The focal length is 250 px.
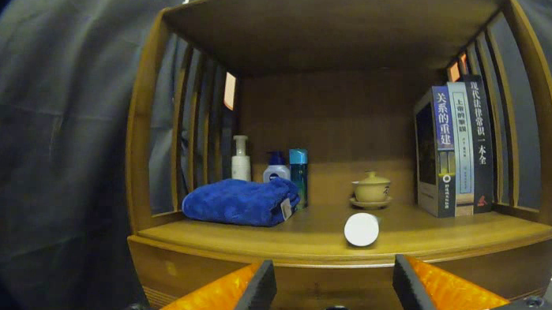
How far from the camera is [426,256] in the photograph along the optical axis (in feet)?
0.72

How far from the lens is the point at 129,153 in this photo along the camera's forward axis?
0.31m

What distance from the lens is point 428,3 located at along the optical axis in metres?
0.27

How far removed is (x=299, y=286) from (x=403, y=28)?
48.9cm

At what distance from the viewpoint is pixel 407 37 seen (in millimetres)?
392

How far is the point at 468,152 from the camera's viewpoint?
329 mm

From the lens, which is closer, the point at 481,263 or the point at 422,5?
the point at 481,263

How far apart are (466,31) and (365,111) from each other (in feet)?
1.07

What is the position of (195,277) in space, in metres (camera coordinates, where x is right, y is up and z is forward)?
(-0.111, -0.172, 0.274)

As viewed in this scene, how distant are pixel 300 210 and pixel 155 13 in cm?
92.9

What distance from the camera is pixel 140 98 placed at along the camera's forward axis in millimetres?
316

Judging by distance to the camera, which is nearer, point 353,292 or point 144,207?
point 353,292

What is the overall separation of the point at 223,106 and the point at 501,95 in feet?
1.89

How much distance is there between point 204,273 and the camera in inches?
10.64

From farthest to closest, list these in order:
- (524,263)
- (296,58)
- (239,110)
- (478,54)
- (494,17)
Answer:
(239,110), (296,58), (478,54), (494,17), (524,263)

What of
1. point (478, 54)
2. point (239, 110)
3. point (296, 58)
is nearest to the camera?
point (478, 54)

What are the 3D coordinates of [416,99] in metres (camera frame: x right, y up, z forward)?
(0.340, 0.159, 0.544)

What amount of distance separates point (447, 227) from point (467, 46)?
42.3 centimetres

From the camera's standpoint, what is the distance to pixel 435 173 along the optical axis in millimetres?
391

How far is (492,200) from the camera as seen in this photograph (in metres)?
0.31

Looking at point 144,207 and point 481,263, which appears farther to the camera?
point 144,207

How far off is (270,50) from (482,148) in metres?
0.47

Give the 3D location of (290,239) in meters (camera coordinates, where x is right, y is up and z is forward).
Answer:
(0.015, -0.131, 0.329)
